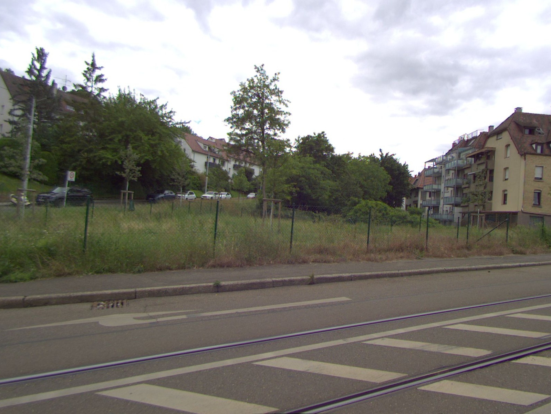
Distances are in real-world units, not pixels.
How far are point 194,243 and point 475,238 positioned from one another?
10837 mm

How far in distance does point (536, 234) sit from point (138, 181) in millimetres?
41430

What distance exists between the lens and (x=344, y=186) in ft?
168

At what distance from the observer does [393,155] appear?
72.1 metres

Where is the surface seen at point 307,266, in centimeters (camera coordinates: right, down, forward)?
(78, 139, 822)

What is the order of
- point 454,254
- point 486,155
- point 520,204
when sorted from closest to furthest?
point 454,254 → point 520,204 → point 486,155

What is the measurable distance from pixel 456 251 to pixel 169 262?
372 inches

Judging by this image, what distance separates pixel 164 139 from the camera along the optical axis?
122 feet

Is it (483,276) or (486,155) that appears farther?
(486,155)

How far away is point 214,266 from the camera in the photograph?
802 cm

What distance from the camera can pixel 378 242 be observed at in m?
11.0

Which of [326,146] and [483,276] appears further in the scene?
[326,146]

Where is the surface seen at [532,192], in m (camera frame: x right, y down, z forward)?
(32.94, -1.79, 41.59)

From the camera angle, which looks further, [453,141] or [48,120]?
[453,141]

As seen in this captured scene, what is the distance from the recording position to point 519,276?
7745mm

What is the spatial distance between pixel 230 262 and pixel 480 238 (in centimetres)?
1032

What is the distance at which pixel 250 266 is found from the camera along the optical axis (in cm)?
808

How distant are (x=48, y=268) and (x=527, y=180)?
50382 millimetres

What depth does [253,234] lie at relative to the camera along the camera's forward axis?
9.23 metres

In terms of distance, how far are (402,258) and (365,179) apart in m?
49.2

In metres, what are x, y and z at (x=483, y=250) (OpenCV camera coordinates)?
(7.73, 1.55, 12.16)

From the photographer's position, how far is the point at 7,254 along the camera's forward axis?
7129 millimetres

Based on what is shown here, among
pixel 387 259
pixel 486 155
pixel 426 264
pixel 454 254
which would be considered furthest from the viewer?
pixel 486 155
